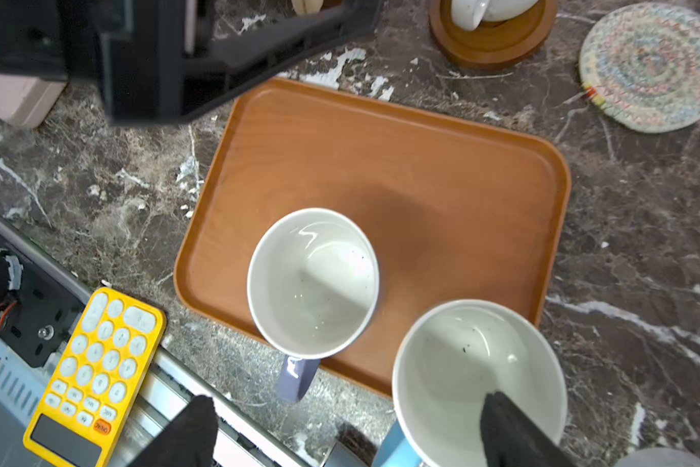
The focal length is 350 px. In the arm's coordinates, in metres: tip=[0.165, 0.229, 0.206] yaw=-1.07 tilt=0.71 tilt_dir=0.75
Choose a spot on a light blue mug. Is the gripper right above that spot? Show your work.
Light blue mug: pixel (469, 376)
Going straight down, the gripper lands at: (392, 336)
Error right in the image ≈ 0.057 m
Error up in the image ≈ -0.027 m
Image right, in the arm's axes = (cos(yaw), sin(yaw)) = (cos(-1.07), sin(-1.07)) = (0.480, -0.877)
Image up, in the arm's axes = (-sin(yaw), cos(yaw)) = (0.877, 0.480)
Move = error right × image right + error up × image up = 0.057 × (0.480, -0.877) + (-0.027) × (0.877, 0.480) = (0.004, -0.063) m
Target = tip + move = (0.165, 0.229) + (0.004, -0.063) = (0.169, 0.166) m
Distance to move = √(0.004² + (-0.063)²) = 0.063 m
Lined up (within 0.02 m)? 0.063 ≥ 0.02, so no
